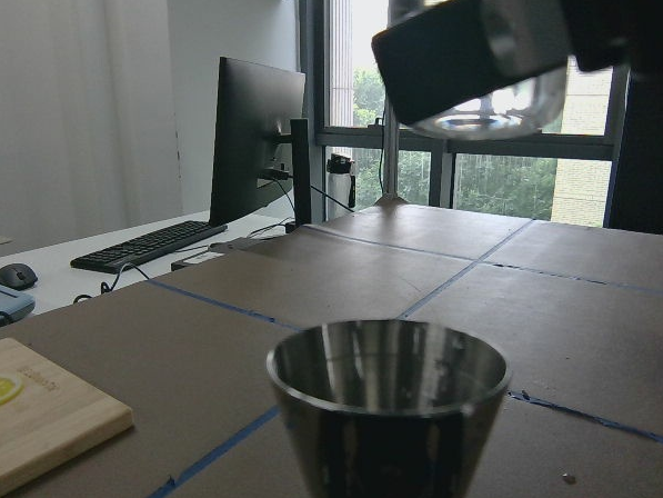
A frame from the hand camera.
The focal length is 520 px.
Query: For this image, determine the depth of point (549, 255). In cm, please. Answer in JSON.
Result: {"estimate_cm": 96.0}
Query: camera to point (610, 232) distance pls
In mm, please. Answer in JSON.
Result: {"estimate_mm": 1114}
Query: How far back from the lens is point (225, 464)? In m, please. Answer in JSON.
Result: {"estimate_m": 0.409}
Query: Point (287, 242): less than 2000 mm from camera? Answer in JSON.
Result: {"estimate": true}
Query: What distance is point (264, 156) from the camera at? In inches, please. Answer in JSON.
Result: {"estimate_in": 46.4}
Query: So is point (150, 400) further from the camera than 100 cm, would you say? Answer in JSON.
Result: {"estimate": false}
